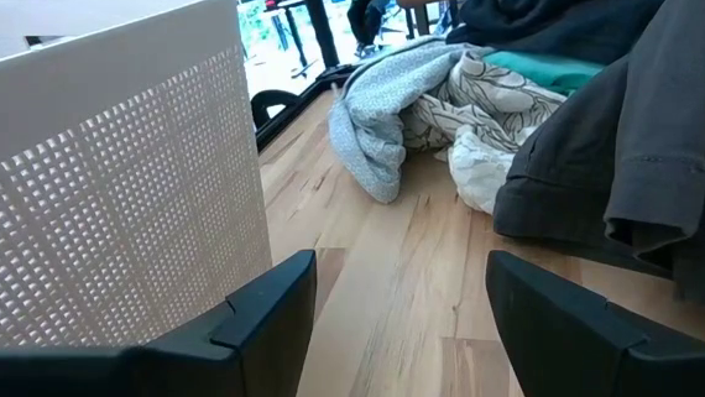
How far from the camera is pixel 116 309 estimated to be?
0.565ft

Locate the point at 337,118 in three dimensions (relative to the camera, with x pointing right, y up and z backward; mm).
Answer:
(-14, 77, -387)

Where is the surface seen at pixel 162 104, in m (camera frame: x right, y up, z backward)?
(-0.081, 0.040, -0.175)

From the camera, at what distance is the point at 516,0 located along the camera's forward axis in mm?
395

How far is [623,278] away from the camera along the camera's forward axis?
235 mm

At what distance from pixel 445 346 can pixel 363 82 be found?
259 millimetres

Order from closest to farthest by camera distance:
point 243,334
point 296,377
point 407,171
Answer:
1. point 243,334
2. point 296,377
3. point 407,171

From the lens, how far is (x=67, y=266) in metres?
0.149

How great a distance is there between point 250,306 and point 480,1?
44.4cm

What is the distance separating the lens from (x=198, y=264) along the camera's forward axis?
0.722 ft

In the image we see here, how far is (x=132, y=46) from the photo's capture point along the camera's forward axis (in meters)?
0.154

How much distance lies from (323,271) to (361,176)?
0.096 m

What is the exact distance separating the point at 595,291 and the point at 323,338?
0.173 metres

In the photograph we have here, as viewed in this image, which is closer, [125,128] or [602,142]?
[125,128]

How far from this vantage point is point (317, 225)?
381mm

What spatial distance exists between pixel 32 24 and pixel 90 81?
15.8 cm

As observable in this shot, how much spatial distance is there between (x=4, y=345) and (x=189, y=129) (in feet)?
0.353

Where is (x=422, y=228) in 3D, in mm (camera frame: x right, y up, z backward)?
(58, -25, -332)

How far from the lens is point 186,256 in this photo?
0.686ft

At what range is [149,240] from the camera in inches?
7.22

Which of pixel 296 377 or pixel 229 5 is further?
pixel 229 5

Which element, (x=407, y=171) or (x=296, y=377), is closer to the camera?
(x=296, y=377)

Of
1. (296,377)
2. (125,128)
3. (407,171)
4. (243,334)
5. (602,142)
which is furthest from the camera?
(407,171)
